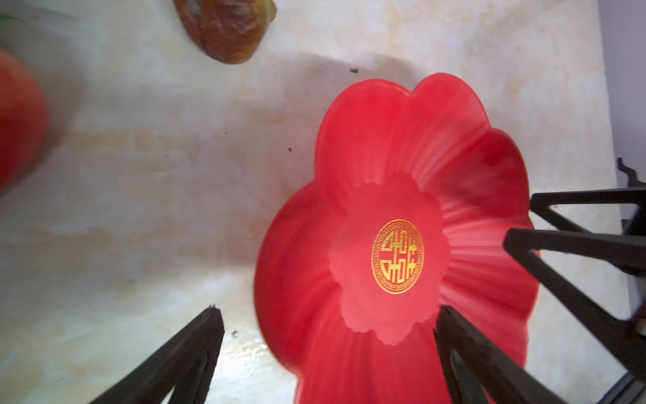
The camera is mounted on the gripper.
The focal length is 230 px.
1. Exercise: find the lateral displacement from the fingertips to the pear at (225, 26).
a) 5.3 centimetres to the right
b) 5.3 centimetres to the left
b)
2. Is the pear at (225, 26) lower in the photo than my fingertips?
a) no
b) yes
a)
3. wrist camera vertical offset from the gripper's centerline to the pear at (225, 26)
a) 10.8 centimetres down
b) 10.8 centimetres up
b)
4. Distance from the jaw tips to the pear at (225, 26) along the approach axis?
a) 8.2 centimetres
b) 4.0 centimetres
a)
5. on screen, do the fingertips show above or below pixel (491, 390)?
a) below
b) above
b)
